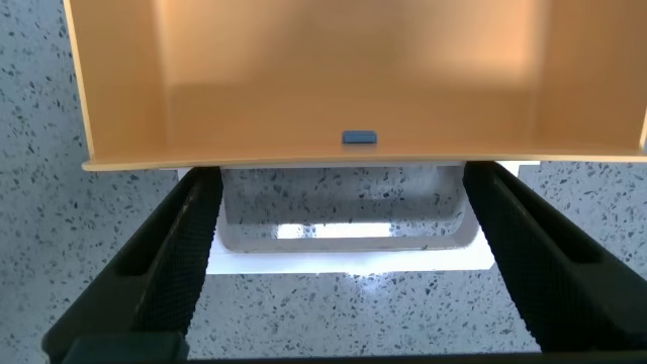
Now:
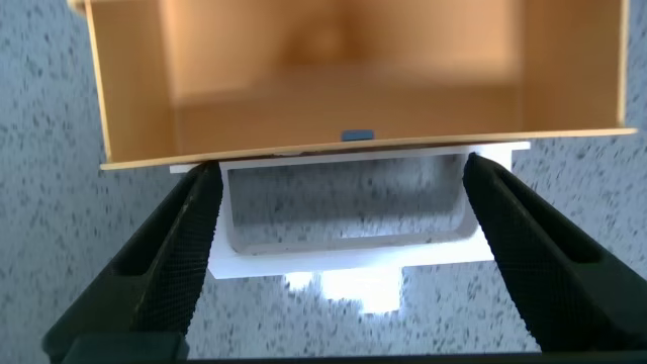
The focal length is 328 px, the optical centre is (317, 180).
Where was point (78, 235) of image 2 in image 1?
[38, 107]
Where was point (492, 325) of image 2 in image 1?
hidden
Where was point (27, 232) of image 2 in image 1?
out of view
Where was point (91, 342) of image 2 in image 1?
on the gripper
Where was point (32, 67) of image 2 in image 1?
out of view
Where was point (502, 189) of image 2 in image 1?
on the gripper
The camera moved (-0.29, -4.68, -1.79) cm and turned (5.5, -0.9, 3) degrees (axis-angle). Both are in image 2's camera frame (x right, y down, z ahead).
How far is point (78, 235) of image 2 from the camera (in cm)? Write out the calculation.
In image 1: (38, 107)
Lens distortion: small
With the camera's turn undone = (38, 107) rotated by (-5.5, 0.9, -3) degrees = (48, 154)
Disparity in y = 154 - 235 = -81 px
Pixels from centre = 154 - 180 = -26 px
Depth = (focal length * move down - pixels from centre * move ahead) / disparity = (328 * (-4.68) - (-26) * (-1.79)) / (-81) = (-1535.04 - 46.54) / (-81) = -1581.58 / (-81) = 19.5 cm
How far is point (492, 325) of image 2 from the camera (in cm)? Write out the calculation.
In image 1: hidden, so can't triangulate
Depth: about 20.2 cm
